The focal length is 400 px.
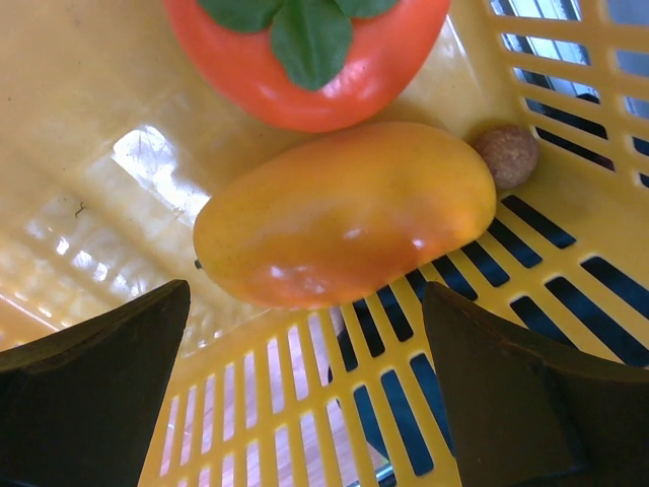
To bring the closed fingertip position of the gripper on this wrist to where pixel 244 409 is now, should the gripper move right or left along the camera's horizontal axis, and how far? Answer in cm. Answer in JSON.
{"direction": "left", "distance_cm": 3.1}

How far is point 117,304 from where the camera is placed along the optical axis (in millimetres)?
207

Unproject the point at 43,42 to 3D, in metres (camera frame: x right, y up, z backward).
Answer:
(-0.100, 0.071, -0.140)

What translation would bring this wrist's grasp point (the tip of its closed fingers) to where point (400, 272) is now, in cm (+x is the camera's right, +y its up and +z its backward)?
(3.8, 0.7, -1.2)

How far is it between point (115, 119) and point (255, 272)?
85 mm

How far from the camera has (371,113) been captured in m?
0.125

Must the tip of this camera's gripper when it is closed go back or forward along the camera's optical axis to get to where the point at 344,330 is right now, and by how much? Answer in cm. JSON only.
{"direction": "forward", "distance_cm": 4.7}

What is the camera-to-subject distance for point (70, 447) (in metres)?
0.080

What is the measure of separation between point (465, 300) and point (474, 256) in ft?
0.194

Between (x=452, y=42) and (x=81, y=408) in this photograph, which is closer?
(x=81, y=408)

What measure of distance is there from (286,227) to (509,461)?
0.092 meters

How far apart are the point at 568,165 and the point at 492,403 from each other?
11.6 cm

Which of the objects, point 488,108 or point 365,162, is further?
point 488,108

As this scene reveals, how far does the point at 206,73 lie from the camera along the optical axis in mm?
111

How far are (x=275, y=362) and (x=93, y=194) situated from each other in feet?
0.391

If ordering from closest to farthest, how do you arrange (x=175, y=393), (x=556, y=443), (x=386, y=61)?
1. (x=556, y=443)
2. (x=386, y=61)
3. (x=175, y=393)

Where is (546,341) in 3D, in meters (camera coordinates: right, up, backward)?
(0.052, -0.023, -0.091)

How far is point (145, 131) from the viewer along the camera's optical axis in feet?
0.532

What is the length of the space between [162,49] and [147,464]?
20.3 centimetres

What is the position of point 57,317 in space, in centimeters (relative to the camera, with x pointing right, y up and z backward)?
(-13.9, -4.0, -20.5)

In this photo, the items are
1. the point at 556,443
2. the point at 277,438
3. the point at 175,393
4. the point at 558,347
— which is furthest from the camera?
the point at 175,393

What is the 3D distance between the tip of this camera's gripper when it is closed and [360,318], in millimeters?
53

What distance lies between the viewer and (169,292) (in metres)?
0.133

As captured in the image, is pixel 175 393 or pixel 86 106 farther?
pixel 175 393

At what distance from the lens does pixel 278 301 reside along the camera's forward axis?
0.518 feet

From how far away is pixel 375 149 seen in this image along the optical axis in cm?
13.9

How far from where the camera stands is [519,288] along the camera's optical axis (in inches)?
6.07
